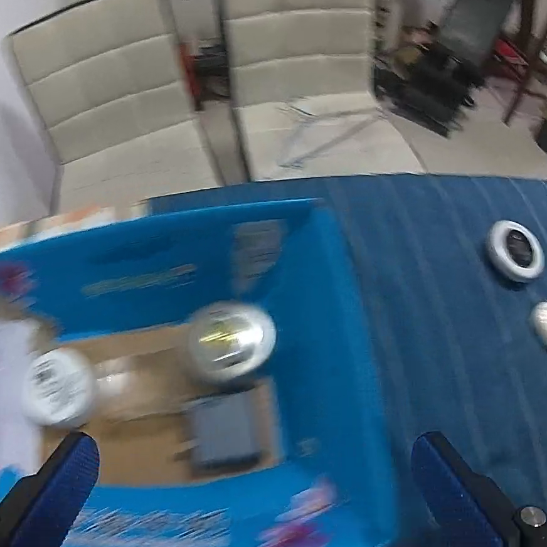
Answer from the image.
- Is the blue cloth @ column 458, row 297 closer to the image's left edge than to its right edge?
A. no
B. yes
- A
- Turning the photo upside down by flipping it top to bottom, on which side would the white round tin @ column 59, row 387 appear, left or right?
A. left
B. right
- A
